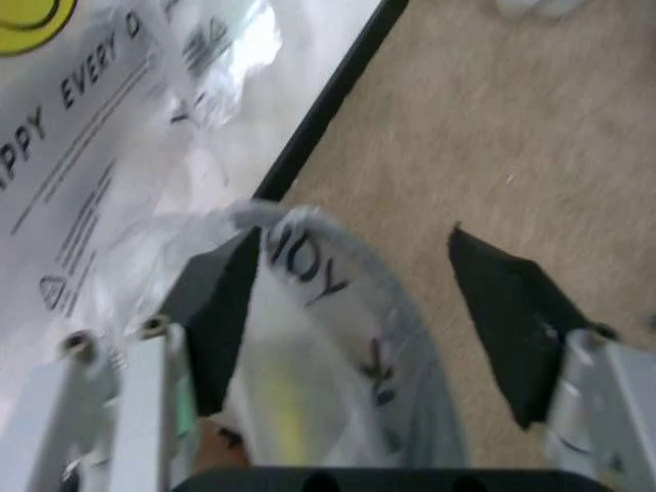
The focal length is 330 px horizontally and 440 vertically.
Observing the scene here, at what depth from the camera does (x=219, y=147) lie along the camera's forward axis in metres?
0.43

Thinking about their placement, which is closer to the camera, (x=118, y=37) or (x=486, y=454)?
(x=118, y=37)

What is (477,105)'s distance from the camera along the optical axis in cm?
52.5

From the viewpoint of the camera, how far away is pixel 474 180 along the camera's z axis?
48.0cm

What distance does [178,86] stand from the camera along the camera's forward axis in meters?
0.33

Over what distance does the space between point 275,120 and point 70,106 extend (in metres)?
0.29

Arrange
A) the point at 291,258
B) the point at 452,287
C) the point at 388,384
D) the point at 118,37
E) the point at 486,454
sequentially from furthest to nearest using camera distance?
the point at 452,287 > the point at 486,454 > the point at 118,37 > the point at 291,258 > the point at 388,384

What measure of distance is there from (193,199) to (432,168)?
345mm

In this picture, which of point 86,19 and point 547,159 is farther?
point 547,159

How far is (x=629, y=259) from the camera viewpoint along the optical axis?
38.1 centimetres

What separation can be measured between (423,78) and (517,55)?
0.15 metres

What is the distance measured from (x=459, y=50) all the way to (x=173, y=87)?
0.48m

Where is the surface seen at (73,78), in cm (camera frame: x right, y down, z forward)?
(-18.4, -9.3, 23.8)

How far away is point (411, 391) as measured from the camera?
166 millimetres

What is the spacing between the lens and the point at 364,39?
59.0 cm

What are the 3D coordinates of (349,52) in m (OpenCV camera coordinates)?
(0.038, -0.254, 0.573)

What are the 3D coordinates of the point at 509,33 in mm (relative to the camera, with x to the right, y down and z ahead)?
(309, -273, 556)

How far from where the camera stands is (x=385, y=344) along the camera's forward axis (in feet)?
0.58

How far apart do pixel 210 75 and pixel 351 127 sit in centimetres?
28.0

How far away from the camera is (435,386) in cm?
16.4

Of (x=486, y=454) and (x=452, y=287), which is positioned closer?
(x=486, y=454)

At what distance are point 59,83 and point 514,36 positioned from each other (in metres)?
0.62

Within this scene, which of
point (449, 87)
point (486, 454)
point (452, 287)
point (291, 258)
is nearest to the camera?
point (291, 258)
